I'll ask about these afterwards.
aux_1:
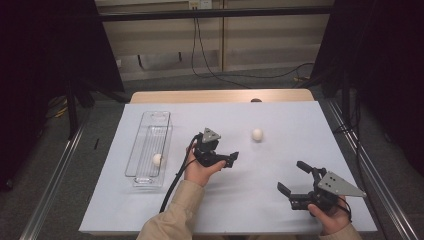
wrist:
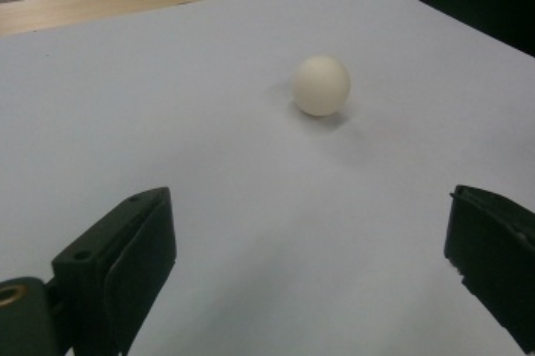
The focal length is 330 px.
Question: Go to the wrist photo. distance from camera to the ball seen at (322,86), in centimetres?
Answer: I'd estimate 21.0 cm.

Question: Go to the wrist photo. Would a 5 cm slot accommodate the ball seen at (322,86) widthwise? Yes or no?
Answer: yes

